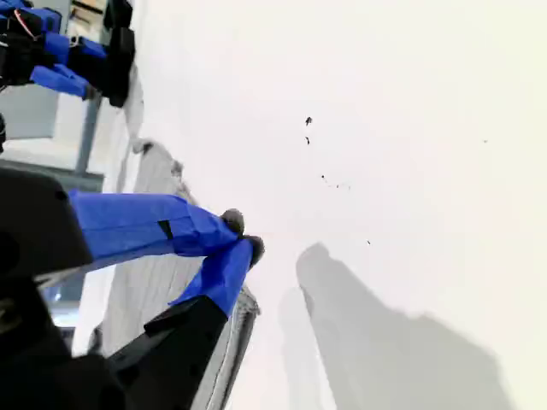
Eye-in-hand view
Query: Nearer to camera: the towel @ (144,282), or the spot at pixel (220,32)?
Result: The spot at pixel (220,32).
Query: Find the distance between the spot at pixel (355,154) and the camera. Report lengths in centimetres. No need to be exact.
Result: Approximately 14 cm.
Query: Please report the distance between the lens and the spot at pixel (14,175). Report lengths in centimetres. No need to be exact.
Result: Approximately 7 cm.
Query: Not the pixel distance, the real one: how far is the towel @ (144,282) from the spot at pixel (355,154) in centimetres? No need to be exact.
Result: Approximately 27 cm.
